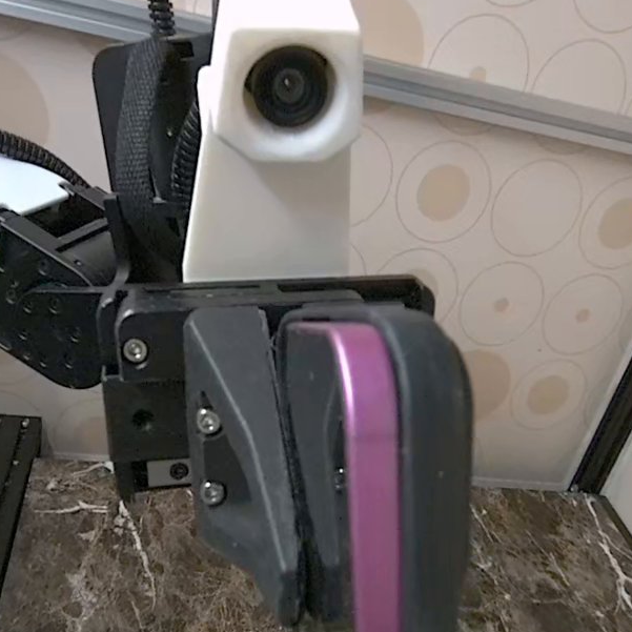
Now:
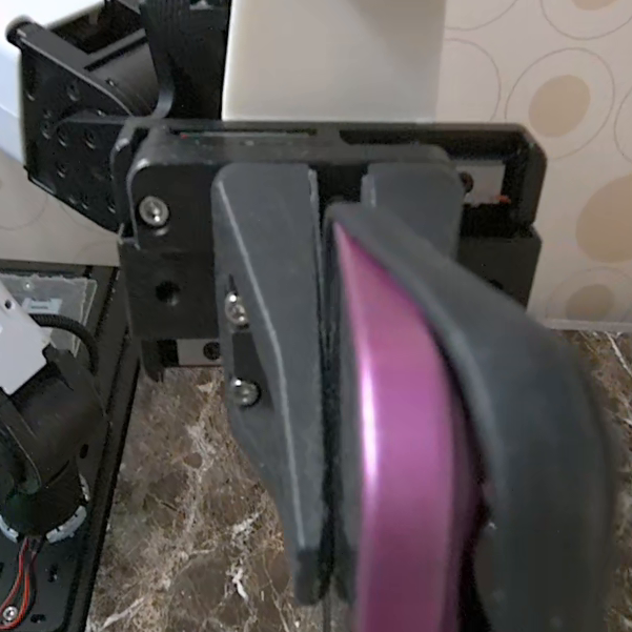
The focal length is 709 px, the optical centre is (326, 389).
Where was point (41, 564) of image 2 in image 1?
out of view
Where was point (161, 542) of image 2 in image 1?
out of view
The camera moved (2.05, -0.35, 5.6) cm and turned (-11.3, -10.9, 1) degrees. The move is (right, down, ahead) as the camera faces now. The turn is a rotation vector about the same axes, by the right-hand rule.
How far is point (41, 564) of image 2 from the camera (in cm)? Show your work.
Same point in image 1: out of view, so can't triangulate
Estimated depth: about 52.8 cm
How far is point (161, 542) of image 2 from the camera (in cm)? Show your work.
Same point in image 1: out of view, so can't triangulate
Estimated depth: about 56.2 cm
